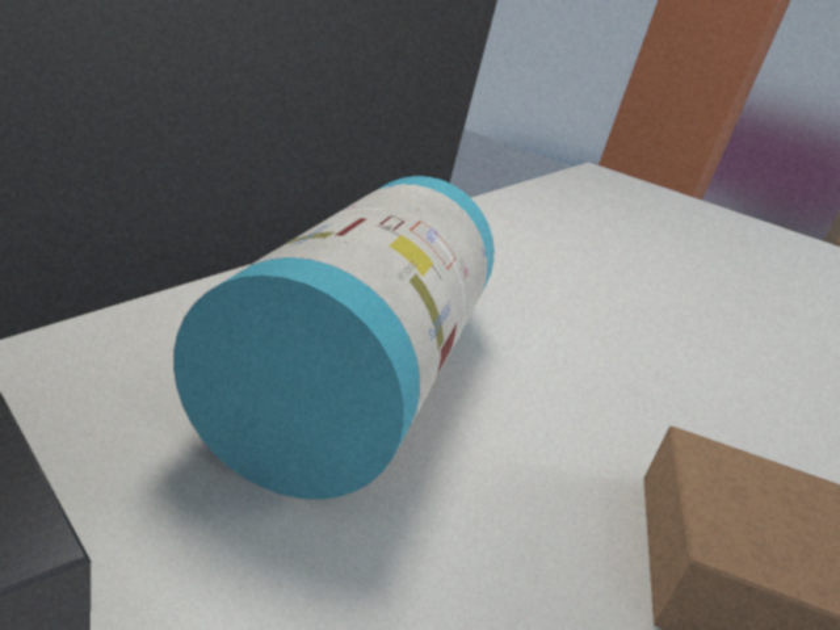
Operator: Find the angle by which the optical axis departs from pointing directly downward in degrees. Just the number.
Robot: 64
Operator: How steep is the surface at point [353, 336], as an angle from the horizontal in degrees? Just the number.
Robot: 90
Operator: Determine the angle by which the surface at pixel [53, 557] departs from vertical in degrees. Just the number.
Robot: 90
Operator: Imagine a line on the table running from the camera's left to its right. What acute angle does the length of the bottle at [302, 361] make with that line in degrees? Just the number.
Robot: 74
